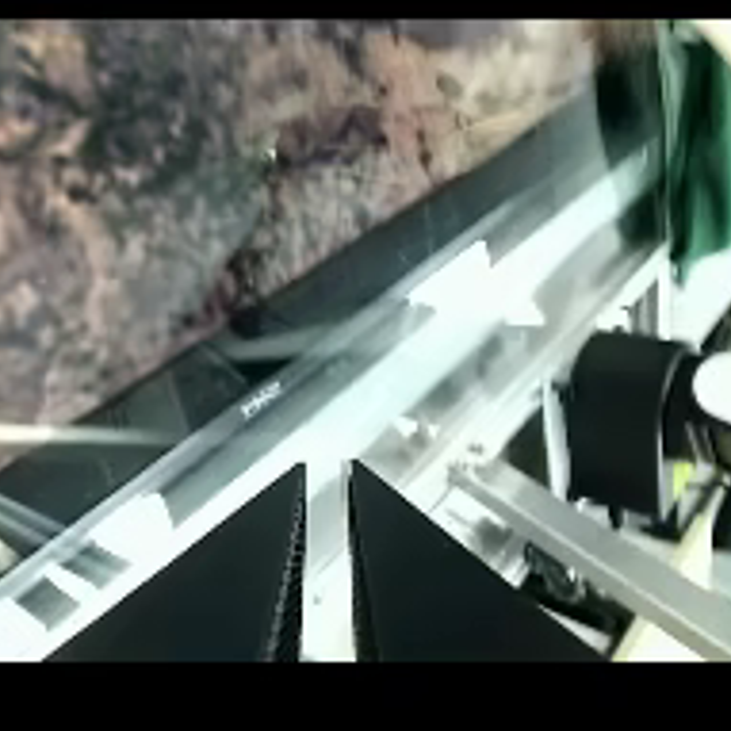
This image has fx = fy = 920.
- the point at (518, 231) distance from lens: 25.0 in
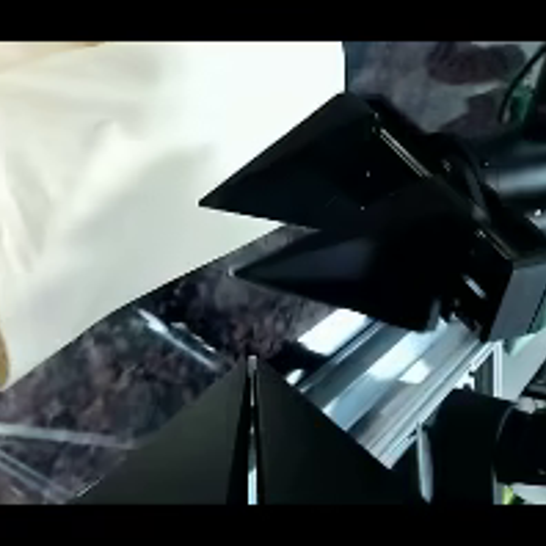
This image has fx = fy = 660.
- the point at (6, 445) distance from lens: 14.1 in
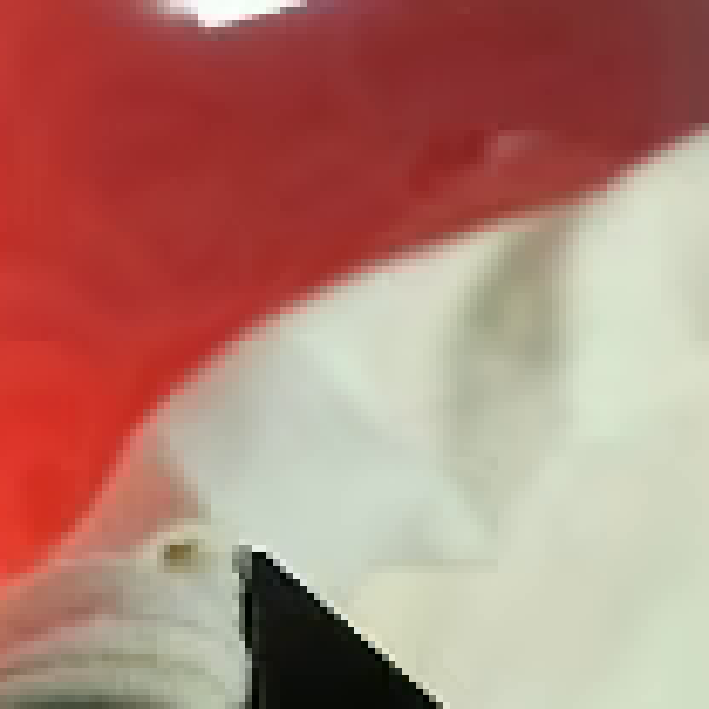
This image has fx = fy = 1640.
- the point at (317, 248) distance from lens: 15.2 in
